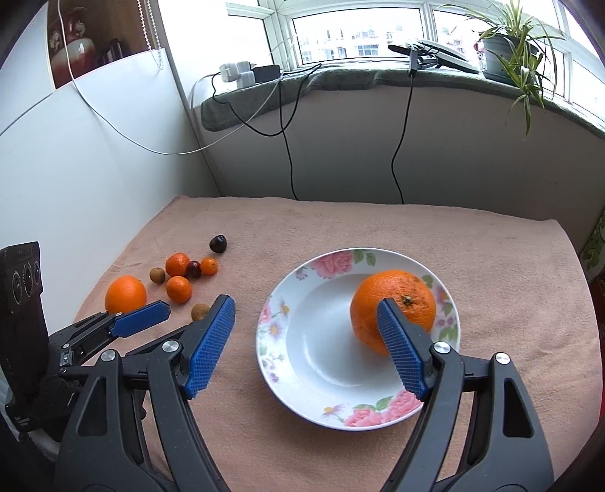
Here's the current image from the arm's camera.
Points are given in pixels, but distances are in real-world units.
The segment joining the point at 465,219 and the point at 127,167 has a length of 63.6 cm.
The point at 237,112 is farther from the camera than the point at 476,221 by 18.4 cm.
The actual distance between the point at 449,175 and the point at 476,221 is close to 15.7 cm.
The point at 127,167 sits 37.8 cm from the camera.
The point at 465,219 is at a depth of 28.2 cm.
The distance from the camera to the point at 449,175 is 38.7 cm.
